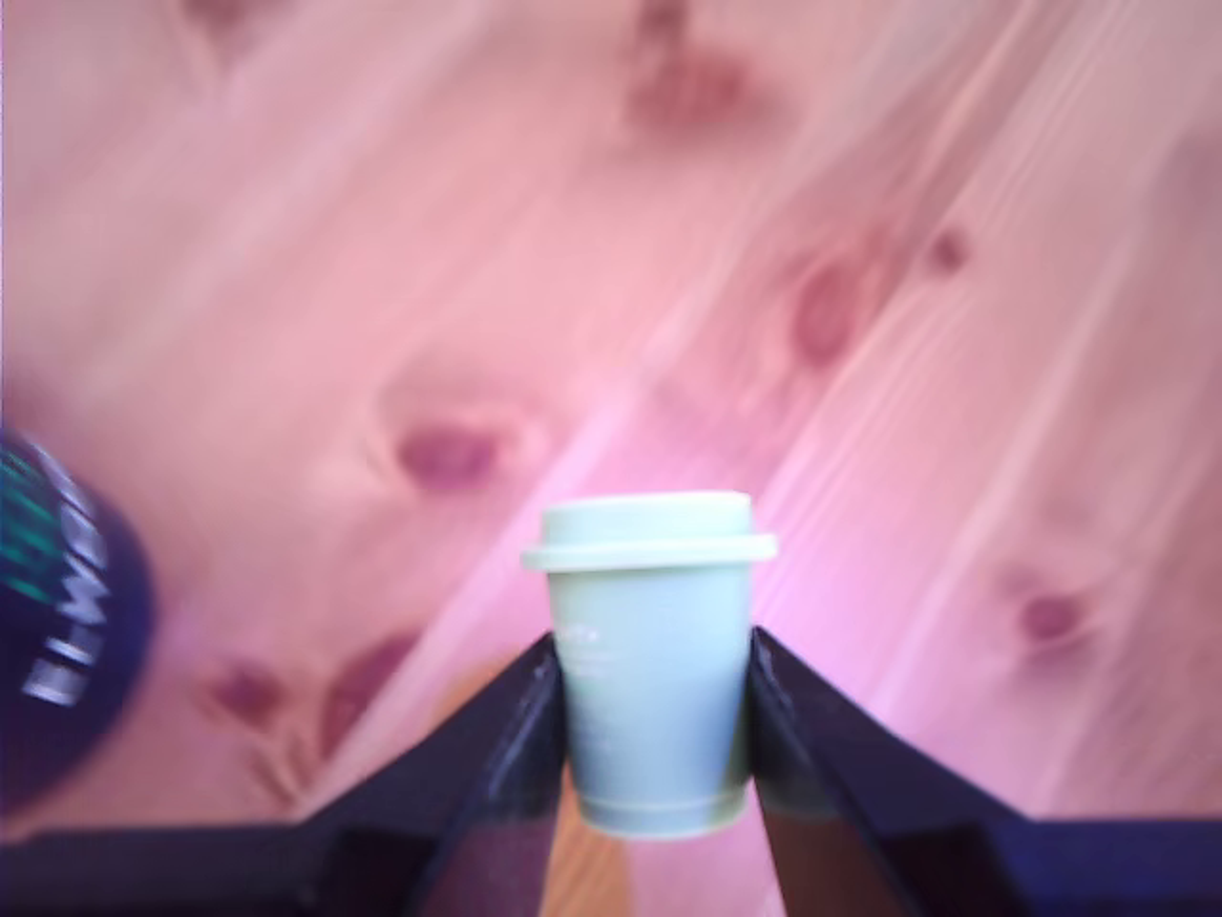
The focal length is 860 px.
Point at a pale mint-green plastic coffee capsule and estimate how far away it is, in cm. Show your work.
Pixel: (646, 572)
Edge pixels: (647, 496), (663, 837)
Apparent size = √((663 - 647)² + (837 - 496)²) = 341 px
Real size ≈ 4.2 cm
Depth = focal length · real size / apparent size = 860 · 4.2 / 341 = 10.6 cm
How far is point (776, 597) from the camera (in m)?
0.20
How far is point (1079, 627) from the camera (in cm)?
20.7
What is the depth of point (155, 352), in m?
0.20
